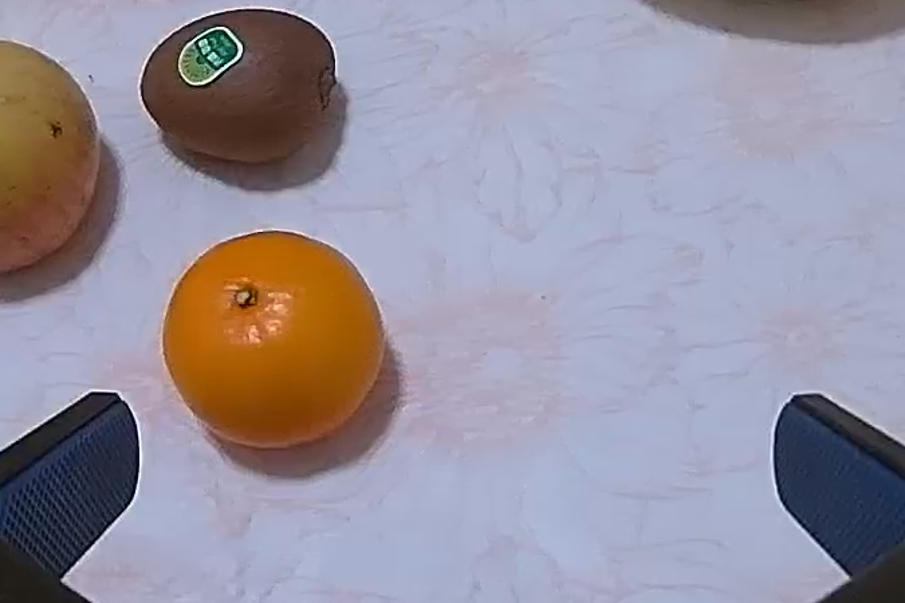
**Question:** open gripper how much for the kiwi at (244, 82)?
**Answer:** To grasp the kiwi at (244, 82), the gripper must open about 62 mm.

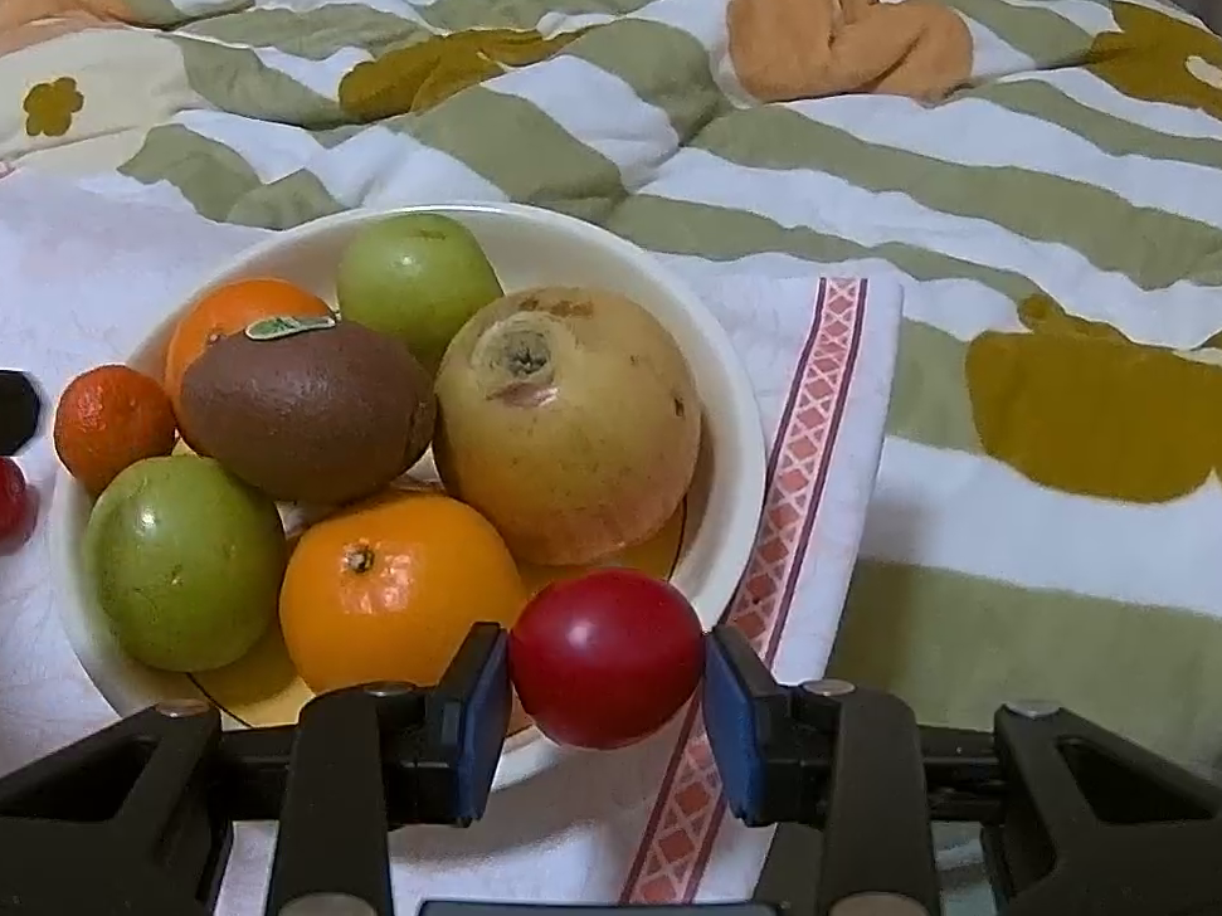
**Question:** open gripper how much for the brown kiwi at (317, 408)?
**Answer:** To grasp the brown kiwi at (317, 408), the gripper must open about 42 mm.

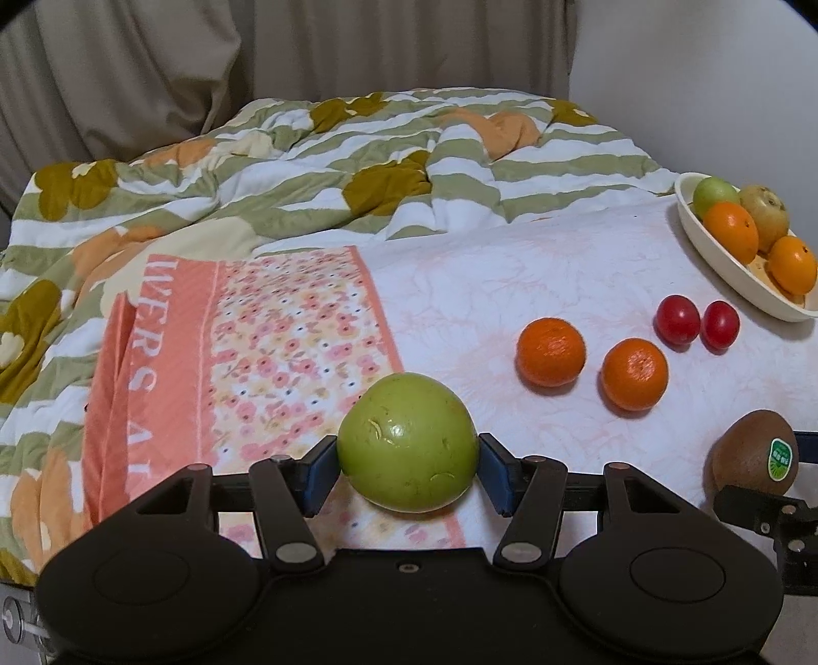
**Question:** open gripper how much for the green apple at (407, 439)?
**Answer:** To grasp the green apple at (407, 439), the gripper must open about 51 mm.

